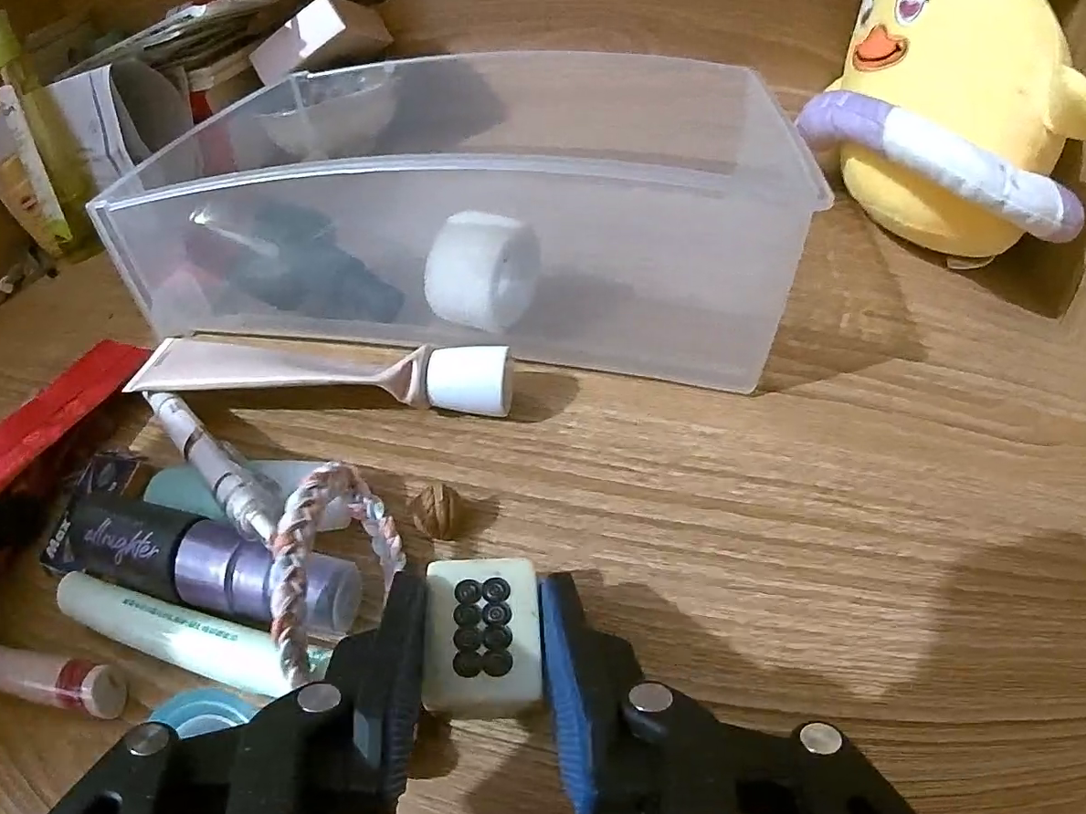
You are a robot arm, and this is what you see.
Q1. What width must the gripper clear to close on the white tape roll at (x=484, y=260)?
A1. Around 1.4 inches

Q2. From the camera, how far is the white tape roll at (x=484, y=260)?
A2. Around 6.4 inches

